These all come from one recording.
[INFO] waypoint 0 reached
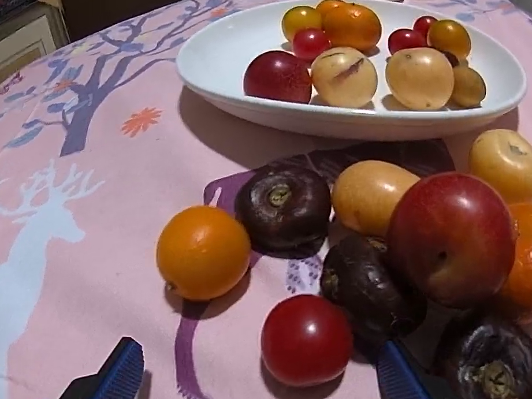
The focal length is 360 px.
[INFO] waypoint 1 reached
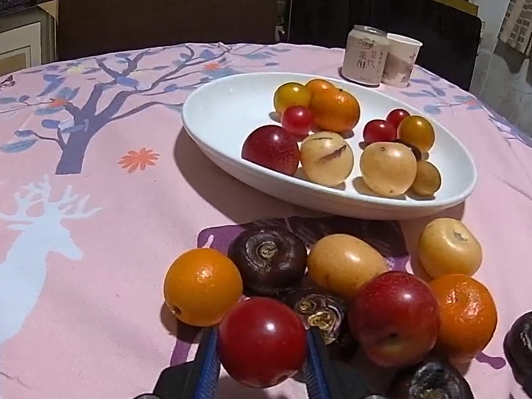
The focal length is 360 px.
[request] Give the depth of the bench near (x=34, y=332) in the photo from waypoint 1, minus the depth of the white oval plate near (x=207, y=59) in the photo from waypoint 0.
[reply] -0.095 m
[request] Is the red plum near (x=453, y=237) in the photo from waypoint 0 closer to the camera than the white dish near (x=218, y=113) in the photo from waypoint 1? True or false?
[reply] true
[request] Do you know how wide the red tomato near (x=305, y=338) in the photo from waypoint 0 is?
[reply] 0.029 m
